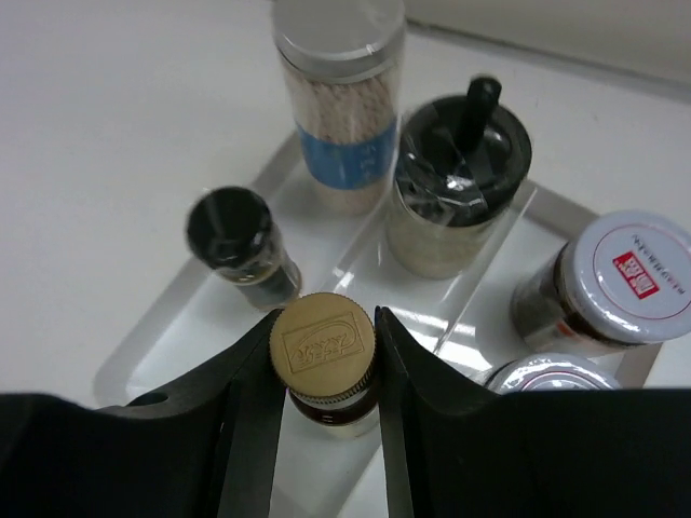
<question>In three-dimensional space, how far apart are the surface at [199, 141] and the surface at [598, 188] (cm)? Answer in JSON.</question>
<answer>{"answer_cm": 30.6}</answer>
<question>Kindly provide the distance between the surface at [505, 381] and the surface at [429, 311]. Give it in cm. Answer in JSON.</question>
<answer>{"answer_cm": 11.1}</answer>
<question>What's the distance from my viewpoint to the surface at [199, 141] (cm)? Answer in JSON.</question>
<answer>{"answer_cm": 33.8}</answer>
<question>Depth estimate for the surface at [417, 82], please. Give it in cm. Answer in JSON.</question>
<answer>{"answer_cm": 34.7}</answer>
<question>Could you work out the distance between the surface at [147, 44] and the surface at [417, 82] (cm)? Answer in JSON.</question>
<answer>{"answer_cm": 24.0}</answer>
